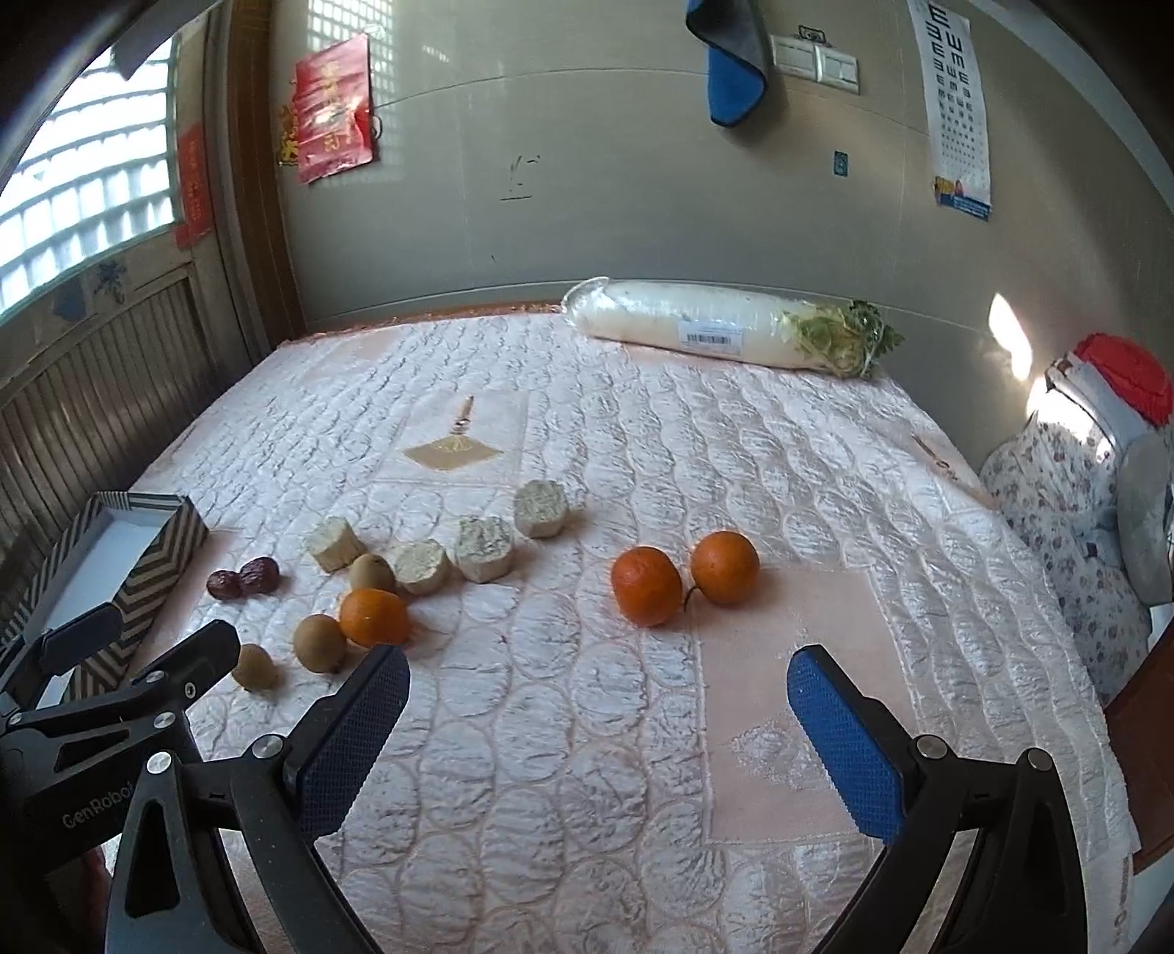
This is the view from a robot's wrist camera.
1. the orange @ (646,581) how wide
approx. 28 mm
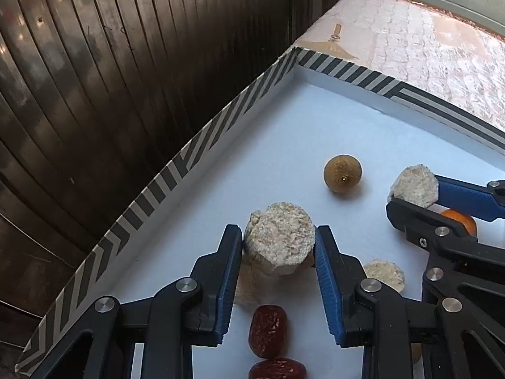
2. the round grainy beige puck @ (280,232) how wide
approx. 31 mm
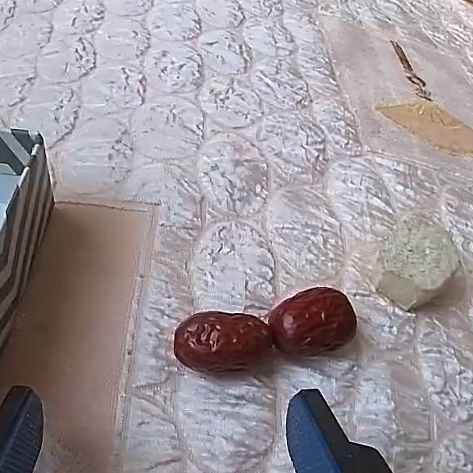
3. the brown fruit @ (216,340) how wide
approx. 18 mm
